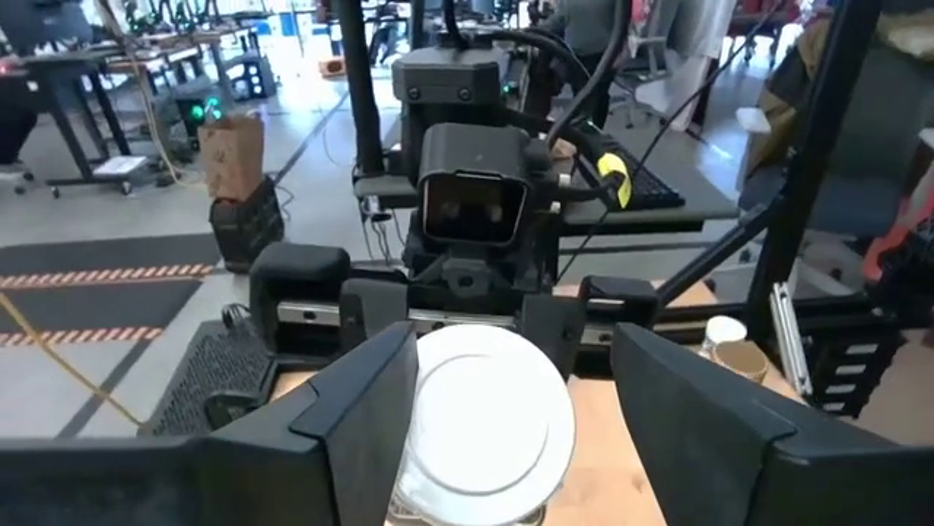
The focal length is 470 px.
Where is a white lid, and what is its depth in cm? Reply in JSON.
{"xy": [724, 330], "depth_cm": 58.1}
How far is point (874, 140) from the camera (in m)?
1.70
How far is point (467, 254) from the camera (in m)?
0.22
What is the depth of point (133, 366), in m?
1.86
